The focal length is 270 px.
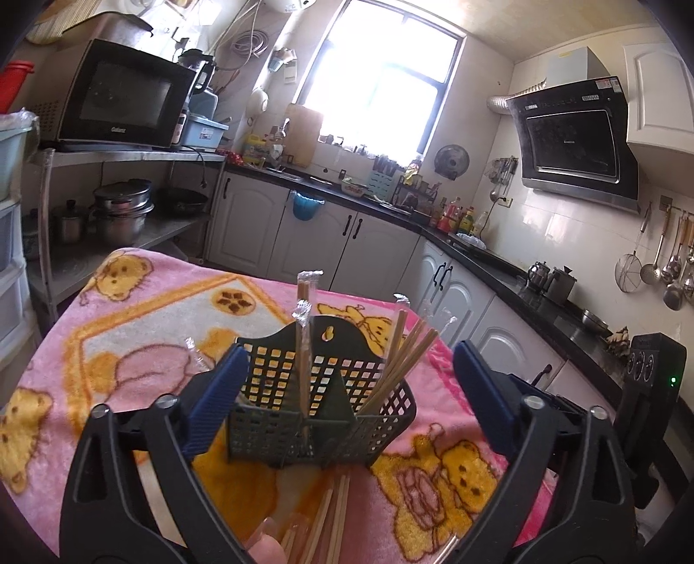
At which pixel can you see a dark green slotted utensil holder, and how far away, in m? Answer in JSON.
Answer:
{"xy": [321, 404], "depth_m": 0.284}

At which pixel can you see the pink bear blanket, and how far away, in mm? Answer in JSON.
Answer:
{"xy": [130, 330], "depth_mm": 299}

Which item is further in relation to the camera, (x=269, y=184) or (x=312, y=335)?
(x=269, y=184)

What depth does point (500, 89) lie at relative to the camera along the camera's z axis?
1683 mm

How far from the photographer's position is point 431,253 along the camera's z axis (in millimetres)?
1395

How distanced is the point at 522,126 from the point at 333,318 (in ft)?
5.658

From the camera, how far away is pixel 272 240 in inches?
60.40

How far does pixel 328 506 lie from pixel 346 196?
5.136ft

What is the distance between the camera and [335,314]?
0.586 meters

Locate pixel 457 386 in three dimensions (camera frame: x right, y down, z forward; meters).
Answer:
(0.226, 0.222, 0.477)

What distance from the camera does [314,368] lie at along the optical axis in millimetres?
270

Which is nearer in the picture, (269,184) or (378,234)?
(269,184)

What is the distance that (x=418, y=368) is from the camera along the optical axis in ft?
1.630

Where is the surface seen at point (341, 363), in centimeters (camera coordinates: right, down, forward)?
(-0.5, 9.1, 27.2)

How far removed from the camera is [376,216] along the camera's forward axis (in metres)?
1.520

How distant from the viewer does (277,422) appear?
0.642 ft

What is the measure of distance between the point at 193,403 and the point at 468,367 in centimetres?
10.5

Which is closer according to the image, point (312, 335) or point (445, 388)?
point (312, 335)

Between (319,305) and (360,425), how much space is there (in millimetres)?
396
